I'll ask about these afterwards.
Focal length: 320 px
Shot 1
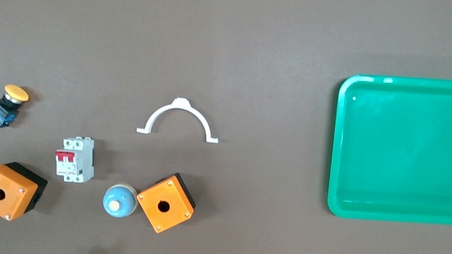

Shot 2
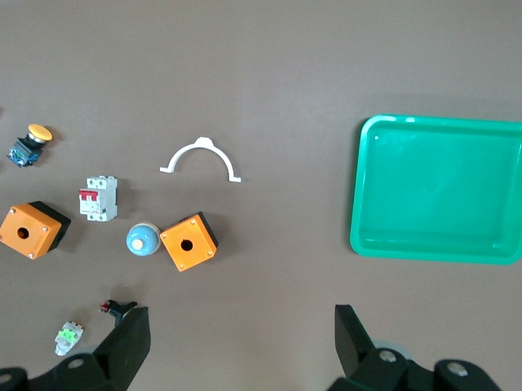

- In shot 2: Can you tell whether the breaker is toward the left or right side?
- Left
